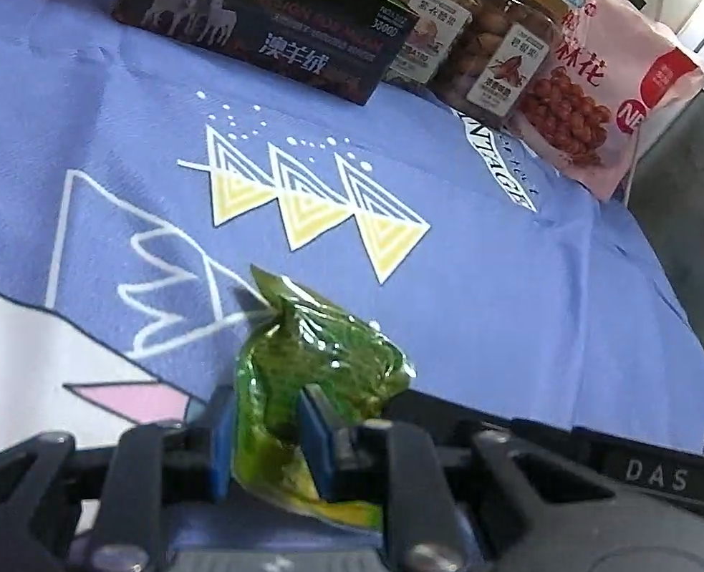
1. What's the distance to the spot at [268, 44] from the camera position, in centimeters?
About 33.0 centimeters.
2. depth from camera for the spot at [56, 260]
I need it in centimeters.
About 15.3 centimeters.
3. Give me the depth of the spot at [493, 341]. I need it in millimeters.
About 270 millimeters.
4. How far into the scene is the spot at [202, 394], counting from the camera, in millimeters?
About 158 millimeters.
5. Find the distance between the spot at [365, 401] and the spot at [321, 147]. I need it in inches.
About 6.9 inches.
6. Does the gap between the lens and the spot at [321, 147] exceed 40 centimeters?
No.
